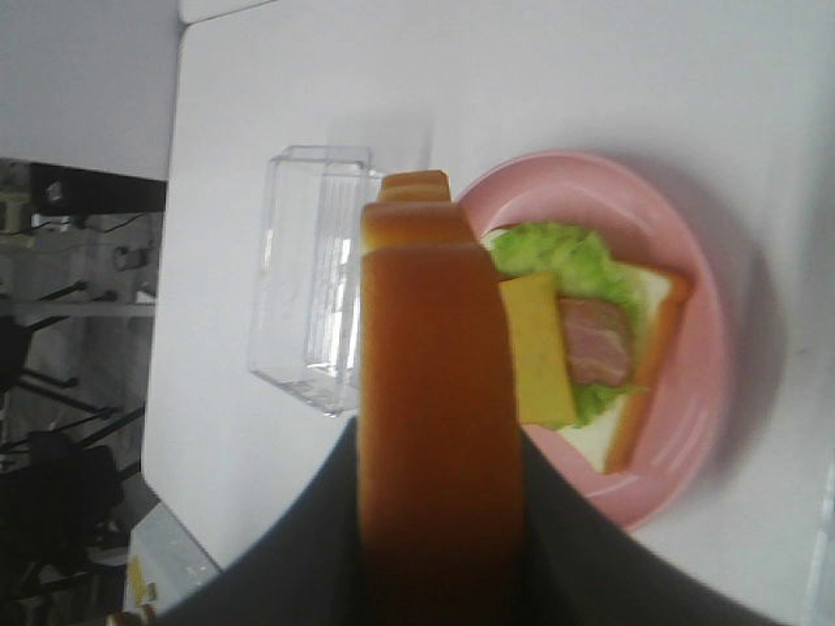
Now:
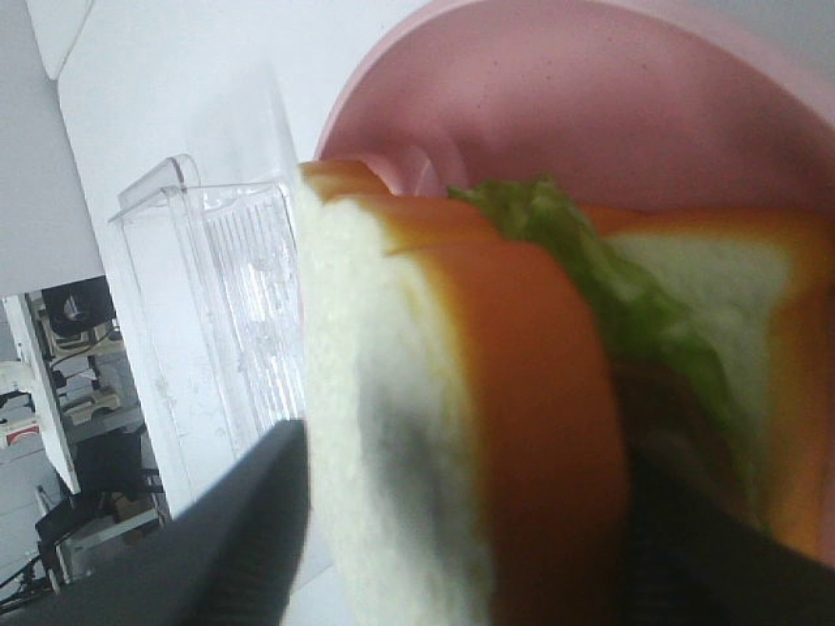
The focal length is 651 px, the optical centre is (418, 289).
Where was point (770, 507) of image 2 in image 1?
[637, 369]
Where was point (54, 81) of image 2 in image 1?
[186, 24]
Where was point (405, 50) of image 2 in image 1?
[547, 159]
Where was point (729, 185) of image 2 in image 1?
[658, 259]
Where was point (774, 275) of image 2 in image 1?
[664, 290]
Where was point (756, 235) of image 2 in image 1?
[662, 276]
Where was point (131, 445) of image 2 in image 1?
[14, 341]
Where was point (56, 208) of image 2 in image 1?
[148, 119]
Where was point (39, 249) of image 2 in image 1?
[124, 146]
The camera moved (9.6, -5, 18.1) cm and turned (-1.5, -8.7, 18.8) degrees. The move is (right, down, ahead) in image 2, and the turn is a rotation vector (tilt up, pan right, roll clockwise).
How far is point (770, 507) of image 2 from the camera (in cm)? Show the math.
Same point in image 1: (637, 369)
Lens distortion: small
With the camera's turn undone = (637, 369) rotated by (1.5, 8.7, -18.8) degrees = (764, 260)
Shift in y = 260 - 507 = -247 px
Pixels from centre = 260 - 289 = -29 px
Depth = (focal length * move down - pixels from centre * move ahead) / shift = (651 * (-5) - (-29) * 18.1) / (-247) = (-3255 - (-524.9)) / (-247) = -2730.1 / (-247) = 11.1 cm
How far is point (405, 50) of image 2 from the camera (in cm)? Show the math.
Same point in image 1: (547, 159)
Lens distortion: small
With the camera's turn undone = (547, 159) rotated by (1.5, 8.7, -18.8) degrees = (598, 83)
Shift in x = 598 - 405 = 193 px
Pixels from centre = 598 - 418 = 180 px
Depth = (focal length * move right - pixels from centre * move ahead) / shift = (651 * 9.6 - 180 * 18.1) / 193 = (6249.6 - 3258) / 193 = 2991.6 / 193 = 15.5 cm
